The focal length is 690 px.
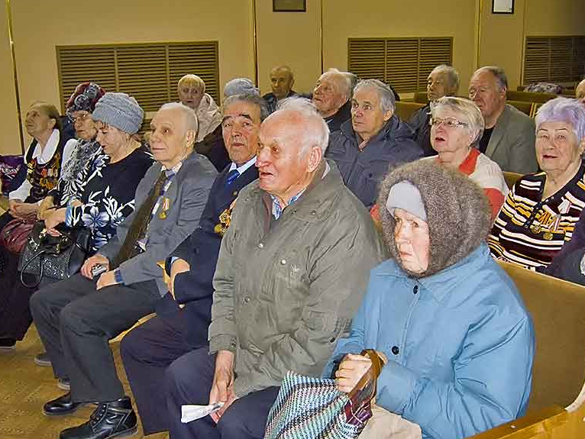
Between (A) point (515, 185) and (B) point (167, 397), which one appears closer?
(B) point (167, 397)

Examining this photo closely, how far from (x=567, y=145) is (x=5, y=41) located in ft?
16.8

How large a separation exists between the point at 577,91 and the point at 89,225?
3666 millimetres

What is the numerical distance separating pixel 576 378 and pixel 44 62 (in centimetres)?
579

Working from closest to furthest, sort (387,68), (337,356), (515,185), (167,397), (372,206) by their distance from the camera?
(337,356), (167,397), (515,185), (372,206), (387,68)

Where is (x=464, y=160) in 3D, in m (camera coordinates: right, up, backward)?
(0.78, 0.27, -3.13)

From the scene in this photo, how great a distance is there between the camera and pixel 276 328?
85.7 inches

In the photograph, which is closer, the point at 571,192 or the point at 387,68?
the point at 571,192

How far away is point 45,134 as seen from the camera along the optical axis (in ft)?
13.9

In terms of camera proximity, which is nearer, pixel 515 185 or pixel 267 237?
pixel 267 237

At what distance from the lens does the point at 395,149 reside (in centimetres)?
366

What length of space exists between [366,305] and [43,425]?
6.08 ft

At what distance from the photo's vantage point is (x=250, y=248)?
2299 millimetres

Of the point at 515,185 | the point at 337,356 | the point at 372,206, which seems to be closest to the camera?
the point at 337,356

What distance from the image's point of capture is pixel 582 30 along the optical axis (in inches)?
390

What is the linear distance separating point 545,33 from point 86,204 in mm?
8073

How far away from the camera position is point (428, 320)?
5.58 ft

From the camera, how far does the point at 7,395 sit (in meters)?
3.32

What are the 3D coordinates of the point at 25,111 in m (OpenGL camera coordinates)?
(-2.44, 0.98, -6.31)

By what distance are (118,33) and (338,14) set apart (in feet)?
8.42

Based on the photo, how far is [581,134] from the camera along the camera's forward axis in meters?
2.79

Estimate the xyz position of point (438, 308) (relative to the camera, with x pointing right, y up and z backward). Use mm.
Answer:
(358, -217, -1690)

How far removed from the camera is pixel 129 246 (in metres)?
3.15
